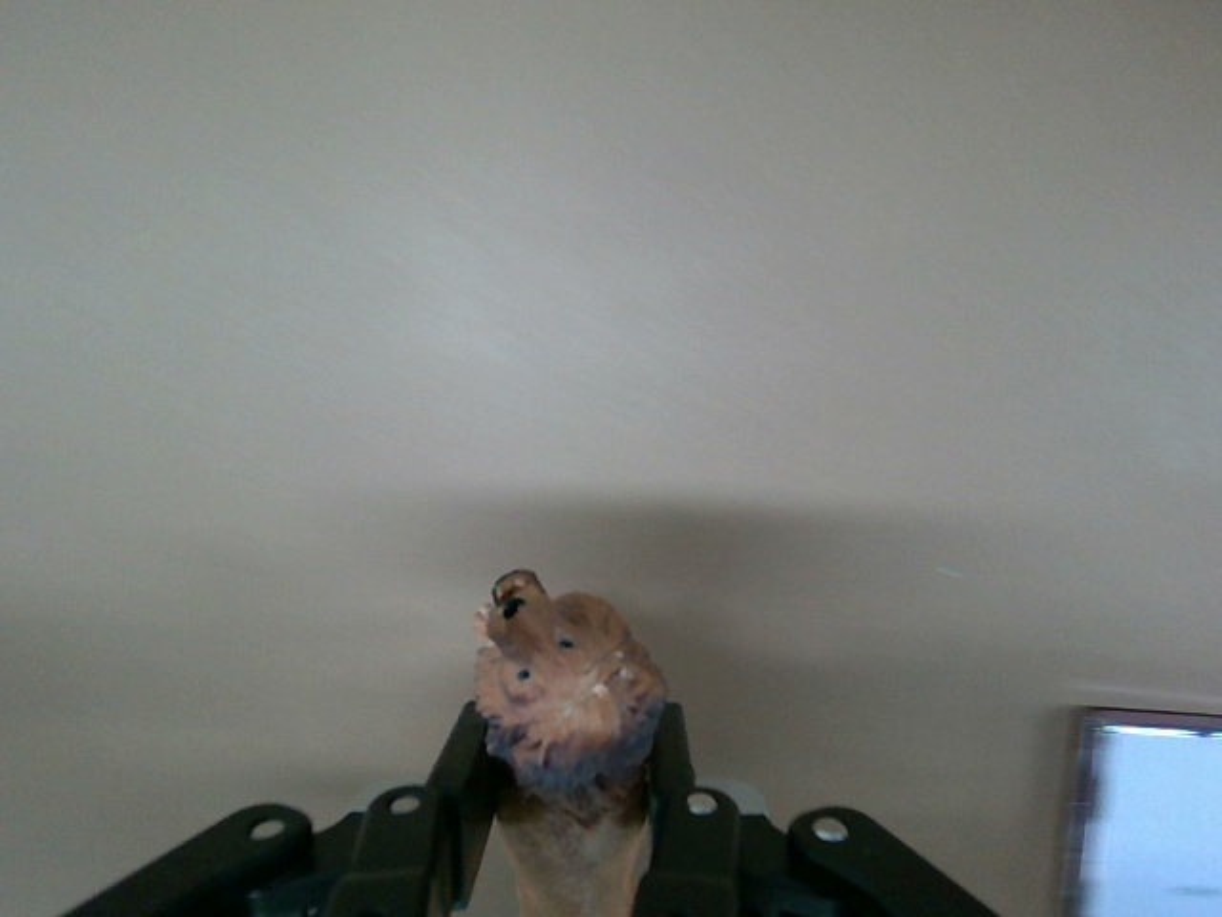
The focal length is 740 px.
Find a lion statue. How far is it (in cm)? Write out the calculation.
Location: (566, 705)
Edges: (485, 743), (652, 743)
Size in the image = 652 − 485 = 167 px
Actual size ≈ 3.2 cm
Distance = focal length × actual size ÷ size in the image = 740 × 3.2 ÷ 167 = 14.2 cm
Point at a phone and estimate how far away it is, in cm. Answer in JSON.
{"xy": [1152, 810], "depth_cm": 26.2}
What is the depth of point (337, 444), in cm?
26.0
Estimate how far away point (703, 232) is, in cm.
25.5
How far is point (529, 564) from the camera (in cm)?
26.3
